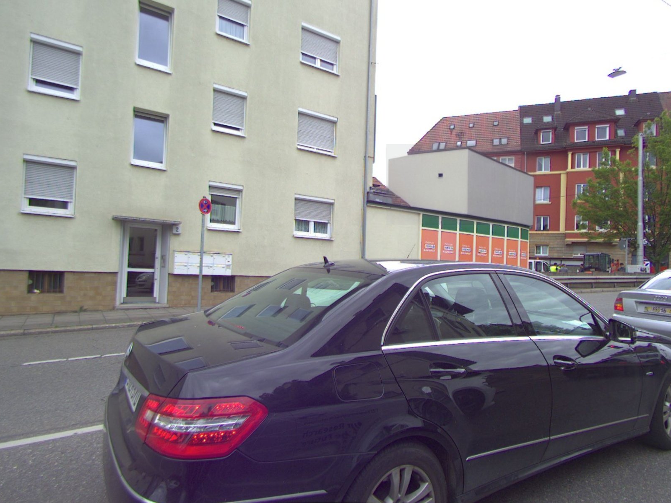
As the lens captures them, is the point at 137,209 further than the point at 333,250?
No

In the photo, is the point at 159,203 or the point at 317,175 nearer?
the point at 159,203

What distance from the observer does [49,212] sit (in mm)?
10208

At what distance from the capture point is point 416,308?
354cm

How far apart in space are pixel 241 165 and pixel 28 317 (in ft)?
22.5

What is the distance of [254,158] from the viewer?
13.3 metres

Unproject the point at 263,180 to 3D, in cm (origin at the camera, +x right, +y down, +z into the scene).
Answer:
(-233, -222, 1345)

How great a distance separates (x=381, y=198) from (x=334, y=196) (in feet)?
6.90

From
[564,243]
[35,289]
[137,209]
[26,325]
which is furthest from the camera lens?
[564,243]

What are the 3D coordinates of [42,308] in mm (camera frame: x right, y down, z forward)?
(-7278, 1363, 10133)

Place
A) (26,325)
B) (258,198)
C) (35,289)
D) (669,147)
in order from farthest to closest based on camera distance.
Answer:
(669,147)
(258,198)
(35,289)
(26,325)

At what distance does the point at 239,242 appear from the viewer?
42.8ft

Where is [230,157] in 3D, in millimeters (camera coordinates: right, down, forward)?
(-3265, -2809, 12842)

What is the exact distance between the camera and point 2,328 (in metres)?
7.99

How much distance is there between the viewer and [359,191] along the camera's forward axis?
1565 cm

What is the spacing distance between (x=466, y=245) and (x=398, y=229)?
4179 mm

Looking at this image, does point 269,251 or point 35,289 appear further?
point 269,251

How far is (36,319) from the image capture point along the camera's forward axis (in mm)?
9031

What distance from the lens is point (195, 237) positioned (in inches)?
482

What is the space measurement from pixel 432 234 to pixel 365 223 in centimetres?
361

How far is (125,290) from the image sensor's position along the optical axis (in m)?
12.6

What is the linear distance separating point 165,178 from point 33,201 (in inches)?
127

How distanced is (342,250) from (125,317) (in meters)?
7.90
